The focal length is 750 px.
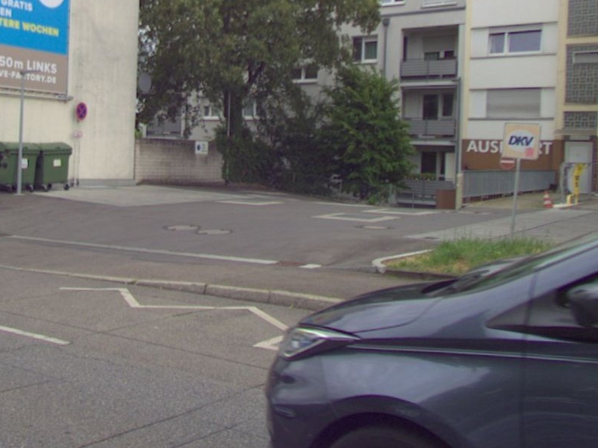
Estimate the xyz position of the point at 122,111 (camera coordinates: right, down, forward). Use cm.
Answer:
(-608, -379, 2566)

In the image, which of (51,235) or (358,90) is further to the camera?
(358,90)

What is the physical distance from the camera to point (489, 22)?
115 ft

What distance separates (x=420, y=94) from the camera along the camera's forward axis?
38.1 metres

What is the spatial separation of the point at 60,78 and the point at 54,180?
3409 millimetres

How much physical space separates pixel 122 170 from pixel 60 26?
18.3 feet

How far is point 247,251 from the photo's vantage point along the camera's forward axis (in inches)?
521

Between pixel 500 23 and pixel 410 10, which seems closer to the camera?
pixel 500 23

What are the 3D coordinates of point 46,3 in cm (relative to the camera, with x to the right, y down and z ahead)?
(-775, -663, 2206)

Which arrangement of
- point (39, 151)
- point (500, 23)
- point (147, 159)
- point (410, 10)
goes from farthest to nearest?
point (410, 10)
point (500, 23)
point (147, 159)
point (39, 151)

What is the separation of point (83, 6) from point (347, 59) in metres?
11.7

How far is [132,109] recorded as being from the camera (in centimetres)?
2607

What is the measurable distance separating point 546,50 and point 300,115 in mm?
10594

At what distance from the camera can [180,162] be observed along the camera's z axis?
1126 inches

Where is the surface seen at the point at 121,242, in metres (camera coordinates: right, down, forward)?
(-3.44, 0.38, 14.49)

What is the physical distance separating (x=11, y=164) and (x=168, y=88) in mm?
11298

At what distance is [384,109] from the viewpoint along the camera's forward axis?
32299mm

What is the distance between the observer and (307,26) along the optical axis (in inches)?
1165

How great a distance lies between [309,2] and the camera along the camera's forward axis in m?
28.0

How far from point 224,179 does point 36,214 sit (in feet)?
45.4

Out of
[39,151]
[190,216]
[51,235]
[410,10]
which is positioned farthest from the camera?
[410,10]

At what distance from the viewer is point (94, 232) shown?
15593mm

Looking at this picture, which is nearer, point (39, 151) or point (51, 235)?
point (51, 235)
